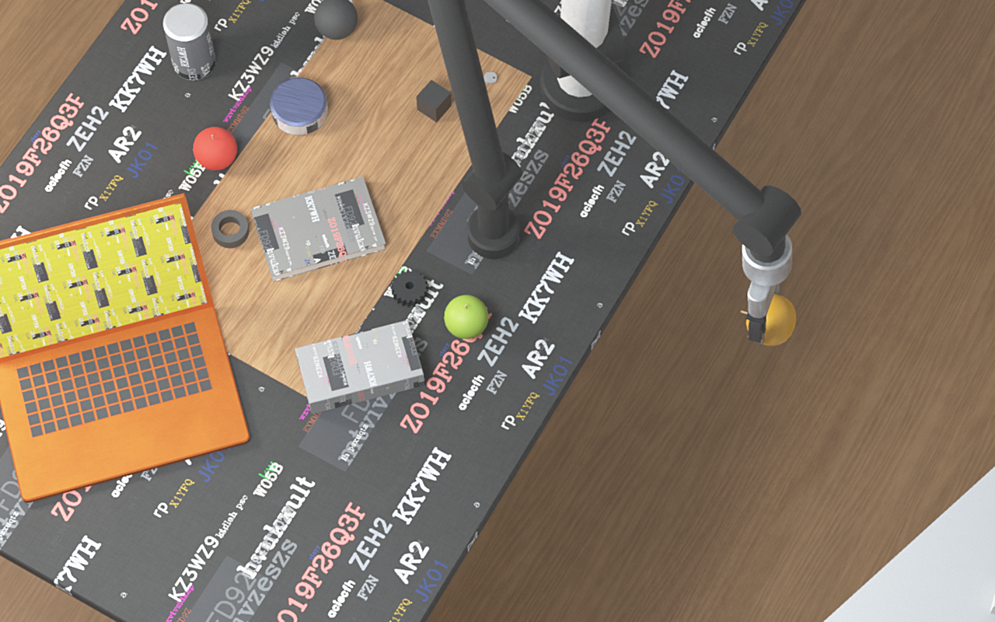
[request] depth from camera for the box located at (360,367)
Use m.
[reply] The z-distance from the camera to the box located at (360,367) is 3.56m.
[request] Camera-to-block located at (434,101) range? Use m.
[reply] The z-distance from the camera to the block located at (434,101) is 3.75m.
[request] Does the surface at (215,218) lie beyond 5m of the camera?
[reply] Nope.
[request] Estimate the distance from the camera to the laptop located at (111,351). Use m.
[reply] Seen from the camera, the laptop located at (111,351) lies at a depth of 3.61m.
